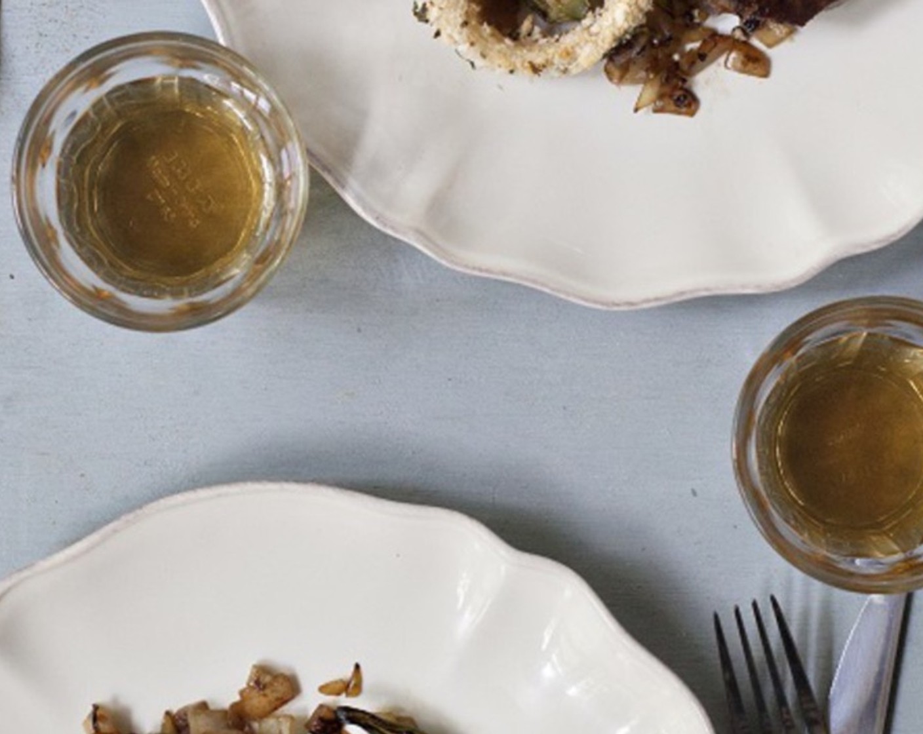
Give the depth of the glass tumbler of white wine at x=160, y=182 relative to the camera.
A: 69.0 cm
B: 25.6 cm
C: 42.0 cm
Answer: A: 69.0 cm
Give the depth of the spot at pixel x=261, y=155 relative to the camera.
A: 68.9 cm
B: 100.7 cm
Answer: A: 68.9 cm
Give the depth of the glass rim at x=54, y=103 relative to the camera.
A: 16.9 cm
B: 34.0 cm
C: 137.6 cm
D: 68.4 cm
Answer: D: 68.4 cm
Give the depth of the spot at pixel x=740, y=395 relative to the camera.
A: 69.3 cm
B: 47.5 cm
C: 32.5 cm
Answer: A: 69.3 cm
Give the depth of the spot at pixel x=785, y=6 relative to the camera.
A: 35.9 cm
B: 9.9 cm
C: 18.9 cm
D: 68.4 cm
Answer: D: 68.4 cm
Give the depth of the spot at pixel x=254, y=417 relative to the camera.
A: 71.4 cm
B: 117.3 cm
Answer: A: 71.4 cm
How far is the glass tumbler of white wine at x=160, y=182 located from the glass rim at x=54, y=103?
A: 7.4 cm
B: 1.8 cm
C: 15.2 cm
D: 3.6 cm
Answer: D: 3.6 cm
